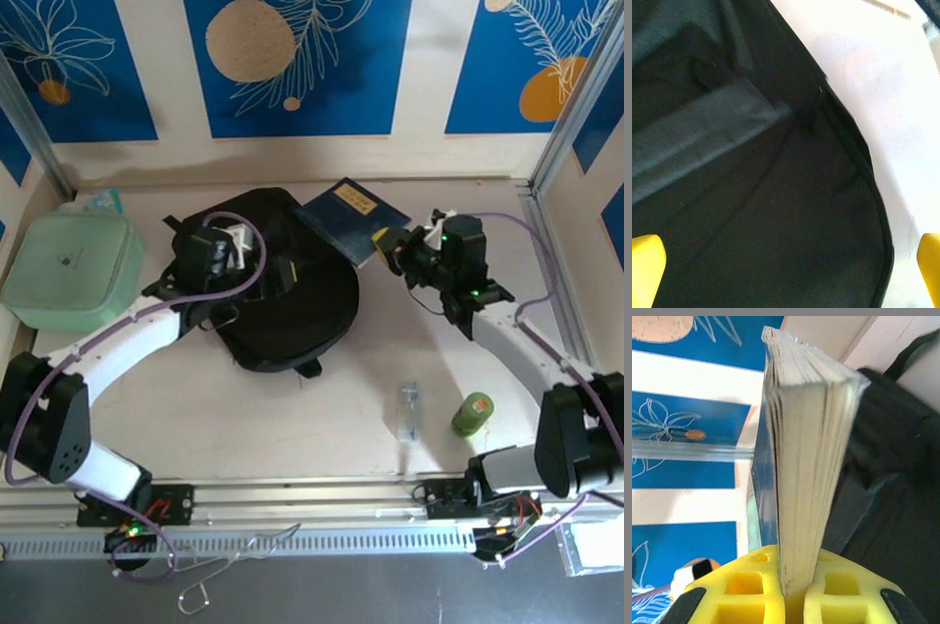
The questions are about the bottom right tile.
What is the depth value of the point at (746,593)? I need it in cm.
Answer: I'd say 7.3 centimeters.
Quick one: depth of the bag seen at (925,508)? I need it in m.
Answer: I'd estimate 0.233 meters.
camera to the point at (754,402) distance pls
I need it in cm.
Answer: Close to 64.3 centimeters.
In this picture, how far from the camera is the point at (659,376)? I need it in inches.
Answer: It's 20.8 inches away.
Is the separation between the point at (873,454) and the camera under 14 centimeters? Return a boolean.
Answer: False
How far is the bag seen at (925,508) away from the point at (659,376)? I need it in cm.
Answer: About 54.6 centimeters.
